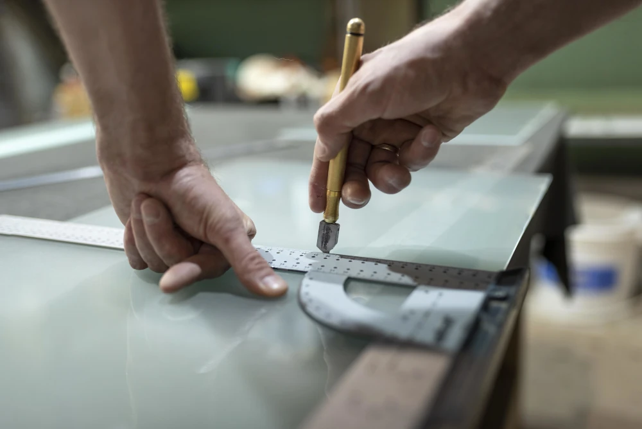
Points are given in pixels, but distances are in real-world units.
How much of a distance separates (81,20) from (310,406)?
16.2 inches

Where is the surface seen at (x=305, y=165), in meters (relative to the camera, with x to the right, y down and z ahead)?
(-0.03, -0.10, 1.08)

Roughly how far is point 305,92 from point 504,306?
181cm

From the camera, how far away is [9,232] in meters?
0.72

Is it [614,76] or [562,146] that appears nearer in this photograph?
[562,146]

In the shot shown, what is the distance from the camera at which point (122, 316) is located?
1.62 feet

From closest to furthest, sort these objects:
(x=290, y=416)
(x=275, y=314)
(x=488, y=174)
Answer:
(x=290, y=416)
(x=275, y=314)
(x=488, y=174)

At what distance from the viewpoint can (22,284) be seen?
57 centimetres

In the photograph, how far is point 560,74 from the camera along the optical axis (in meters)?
2.36

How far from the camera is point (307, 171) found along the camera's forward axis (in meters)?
1.04

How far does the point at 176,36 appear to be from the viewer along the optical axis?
2990mm

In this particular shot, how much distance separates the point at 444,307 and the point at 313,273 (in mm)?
145

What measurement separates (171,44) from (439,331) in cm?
42

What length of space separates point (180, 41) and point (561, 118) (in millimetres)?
2182

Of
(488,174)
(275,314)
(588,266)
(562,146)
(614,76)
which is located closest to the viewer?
(275,314)

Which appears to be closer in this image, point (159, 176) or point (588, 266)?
point (159, 176)

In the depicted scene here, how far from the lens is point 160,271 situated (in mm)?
579

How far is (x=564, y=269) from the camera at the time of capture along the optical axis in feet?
4.16

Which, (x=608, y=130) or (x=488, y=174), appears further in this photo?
(x=608, y=130)

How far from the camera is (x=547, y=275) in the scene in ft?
5.57

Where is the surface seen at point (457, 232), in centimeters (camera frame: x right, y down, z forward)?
(17, 2, 70)

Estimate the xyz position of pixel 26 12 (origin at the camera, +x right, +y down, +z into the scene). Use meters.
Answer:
(-1.47, -1.01, 2.72)

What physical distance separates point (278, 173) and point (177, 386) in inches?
26.6
